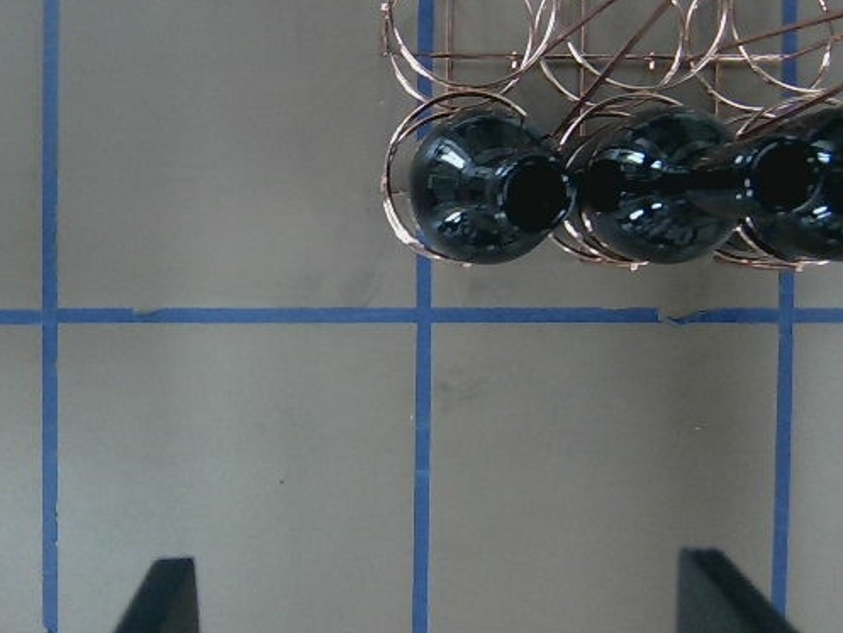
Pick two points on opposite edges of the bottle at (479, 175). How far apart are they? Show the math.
Actual size ≈ 6.7 cm
Edges: (450, 117), (519, 255)
Size in pixels = √((519 - 450)² + (255 - 117)²) = 154 px
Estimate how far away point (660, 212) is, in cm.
33.8
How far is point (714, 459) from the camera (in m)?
0.52
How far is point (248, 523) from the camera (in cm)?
52.0
